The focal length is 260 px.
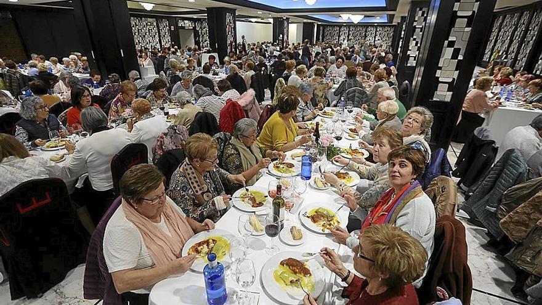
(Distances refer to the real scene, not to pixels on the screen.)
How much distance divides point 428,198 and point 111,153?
114 inches

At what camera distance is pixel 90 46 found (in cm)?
712

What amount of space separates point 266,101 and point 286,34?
13.0m

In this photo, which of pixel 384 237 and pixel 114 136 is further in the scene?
pixel 114 136

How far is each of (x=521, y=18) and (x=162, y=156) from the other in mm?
13872

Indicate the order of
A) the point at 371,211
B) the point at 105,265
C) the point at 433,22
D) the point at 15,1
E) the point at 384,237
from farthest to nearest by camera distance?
the point at 15,1 → the point at 433,22 → the point at 371,211 → the point at 105,265 → the point at 384,237

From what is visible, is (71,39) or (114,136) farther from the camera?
(71,39)

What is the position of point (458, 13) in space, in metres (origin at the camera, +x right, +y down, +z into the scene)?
(2.82, -2.08, 3.92)

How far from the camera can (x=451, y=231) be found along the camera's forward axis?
140 cm

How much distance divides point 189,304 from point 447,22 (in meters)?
4.97

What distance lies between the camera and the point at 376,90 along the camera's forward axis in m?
5.02

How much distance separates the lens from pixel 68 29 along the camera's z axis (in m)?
13.1

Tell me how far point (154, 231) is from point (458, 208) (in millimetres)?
3739

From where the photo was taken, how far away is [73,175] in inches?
110

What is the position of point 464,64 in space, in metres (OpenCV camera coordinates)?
(3.05, -1.39, 4.12)

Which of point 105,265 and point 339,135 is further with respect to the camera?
point 339,135

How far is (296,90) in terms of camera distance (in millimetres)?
4312

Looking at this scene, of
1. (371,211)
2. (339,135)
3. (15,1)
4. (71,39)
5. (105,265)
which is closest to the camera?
(105,265)

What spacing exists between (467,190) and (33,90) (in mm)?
6972

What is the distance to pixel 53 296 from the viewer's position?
2328 mm

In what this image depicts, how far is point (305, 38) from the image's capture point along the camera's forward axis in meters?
23.8

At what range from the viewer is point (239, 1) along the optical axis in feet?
31.7

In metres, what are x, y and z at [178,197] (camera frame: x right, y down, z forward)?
(-0.70, 0.34, 1.96)
